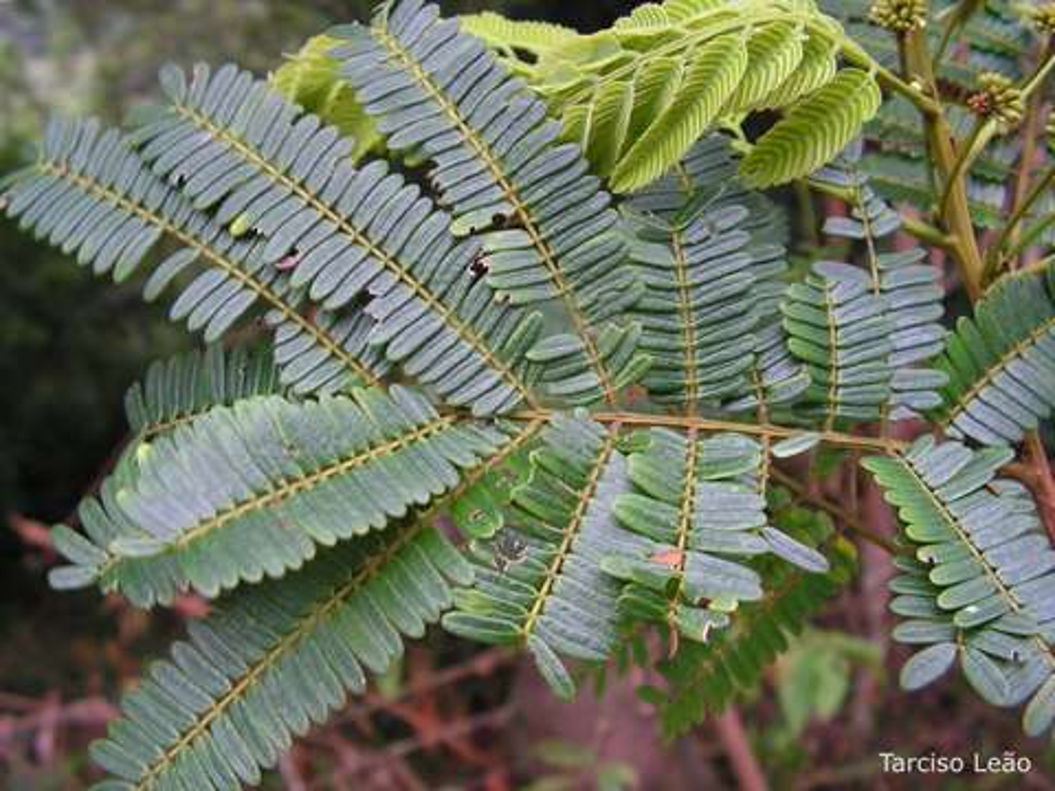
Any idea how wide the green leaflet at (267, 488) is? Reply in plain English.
The green leaflet at (267, 488): about 1.0 in.
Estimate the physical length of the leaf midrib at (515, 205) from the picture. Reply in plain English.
around 2.9 in
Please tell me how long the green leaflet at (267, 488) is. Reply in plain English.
Around 2.8 in long.
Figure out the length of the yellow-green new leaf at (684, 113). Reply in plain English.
Approximately 1.2 in.
